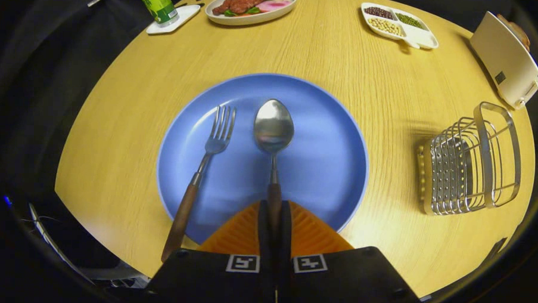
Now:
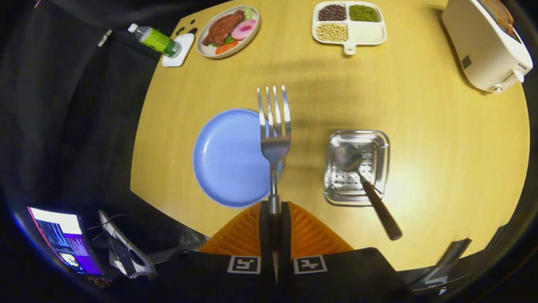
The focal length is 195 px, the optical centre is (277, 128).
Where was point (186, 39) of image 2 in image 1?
[186, 11]
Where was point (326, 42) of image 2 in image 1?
[383, 32]
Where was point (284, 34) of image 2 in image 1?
[326, 18]
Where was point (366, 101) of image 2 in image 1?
[436, 98]
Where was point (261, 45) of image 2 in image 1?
[297, 21]
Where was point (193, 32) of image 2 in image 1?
[200, 4]
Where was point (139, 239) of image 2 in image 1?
[75, 249]
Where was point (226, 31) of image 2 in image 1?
[251, 1]
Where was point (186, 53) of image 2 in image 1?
[184, 22]
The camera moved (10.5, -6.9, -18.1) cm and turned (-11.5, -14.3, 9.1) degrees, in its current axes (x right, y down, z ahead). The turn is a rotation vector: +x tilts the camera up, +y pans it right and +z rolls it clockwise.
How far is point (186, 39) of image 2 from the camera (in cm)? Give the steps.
In image 1: (186, 11)
Lens distortion: too large to triangulate
Depth by eye ≈ 56.2 cm
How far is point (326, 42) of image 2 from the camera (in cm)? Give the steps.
In image 1: (383, 32)
Lens distortion: too large to triangulate
Depth by eye ≈ 35.1 cm
